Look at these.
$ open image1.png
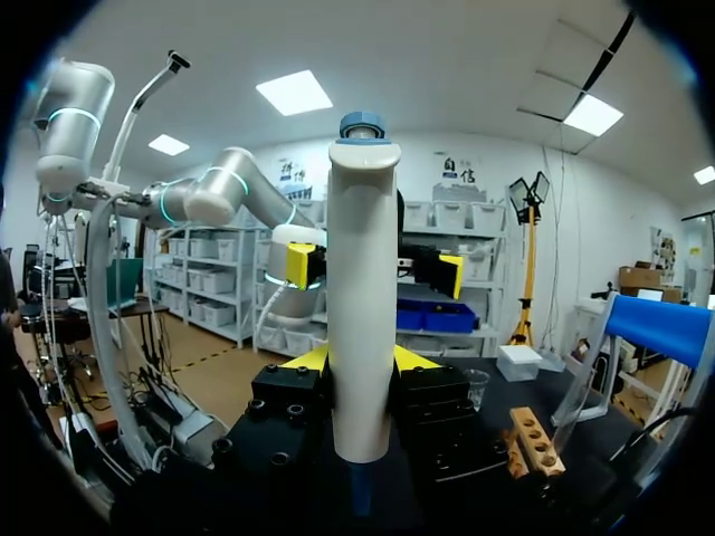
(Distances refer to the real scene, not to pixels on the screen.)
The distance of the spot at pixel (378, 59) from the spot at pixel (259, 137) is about 204 centimetres.
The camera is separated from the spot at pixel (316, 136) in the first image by 273 centimetres.
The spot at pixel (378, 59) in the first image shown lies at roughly 137 centimetres from the camera.
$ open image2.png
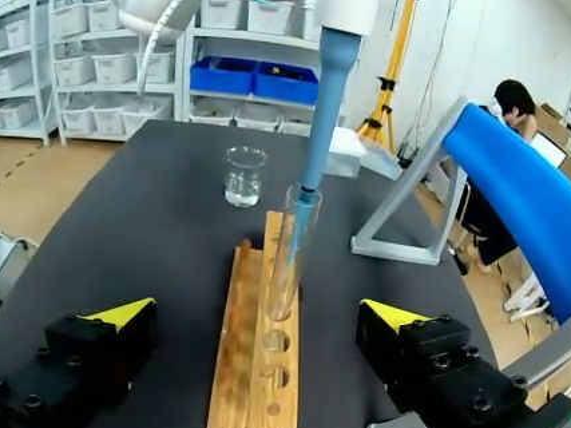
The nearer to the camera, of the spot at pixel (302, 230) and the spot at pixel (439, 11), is the spot at pixel (302, 230).
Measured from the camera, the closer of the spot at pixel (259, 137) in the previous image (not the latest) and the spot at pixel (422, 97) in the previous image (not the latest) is the spot at pixel (422, 97) in the previous image (not the latest).
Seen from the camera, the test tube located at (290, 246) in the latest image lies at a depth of 17 centimetres.
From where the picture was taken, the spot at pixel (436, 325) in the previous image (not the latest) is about 176 centimetres away.
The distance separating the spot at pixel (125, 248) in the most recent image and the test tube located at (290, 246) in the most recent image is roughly 29 centimetres.
